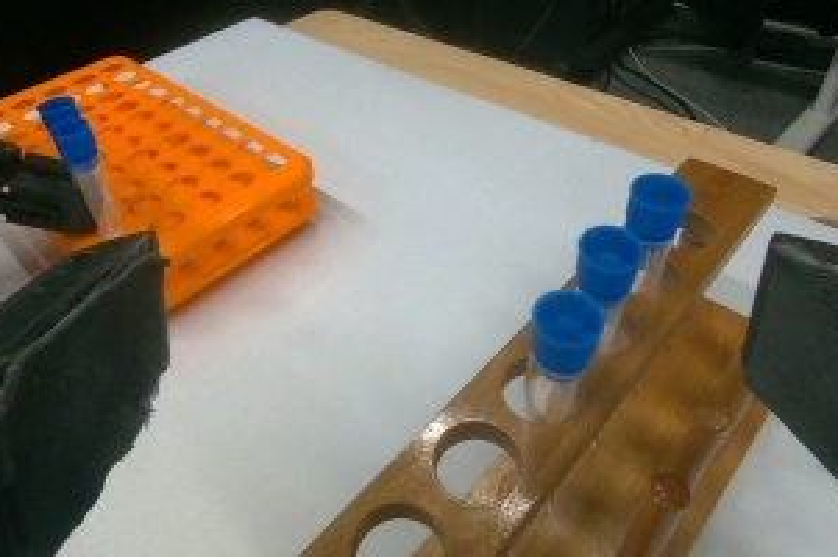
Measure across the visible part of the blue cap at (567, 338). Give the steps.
Real size ≈ 1.9 cm
Opposite edges: (567, 291), (567, 374)
Size in pixels = 374 - 291 = 83 px
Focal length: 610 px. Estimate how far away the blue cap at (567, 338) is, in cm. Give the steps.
Distance = focal length × real size / size in pixels = 610 × 1.9 / 83 = 14.0 cm
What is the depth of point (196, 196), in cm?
32.4
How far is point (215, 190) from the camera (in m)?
0.324
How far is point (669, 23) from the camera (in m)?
2.016
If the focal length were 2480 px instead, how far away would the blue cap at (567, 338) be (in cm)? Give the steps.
Distance = focal length × real size / size in pixels = 2480 × 1.9 / 83 = 56.8 cm
